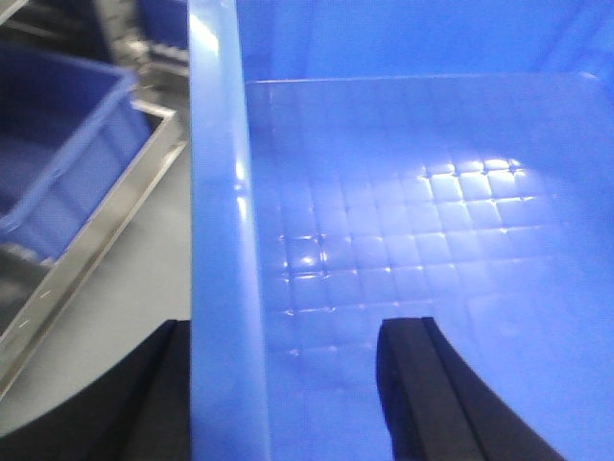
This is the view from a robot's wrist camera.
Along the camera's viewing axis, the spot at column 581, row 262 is 300 millimeters out.
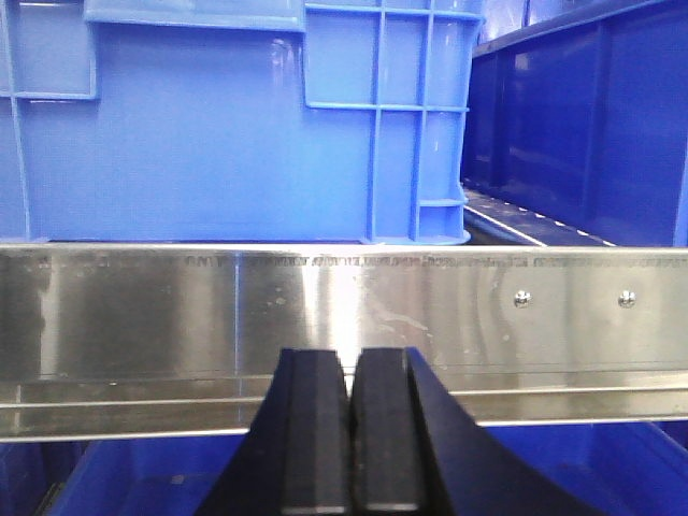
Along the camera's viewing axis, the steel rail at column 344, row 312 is 276 millimeters out.
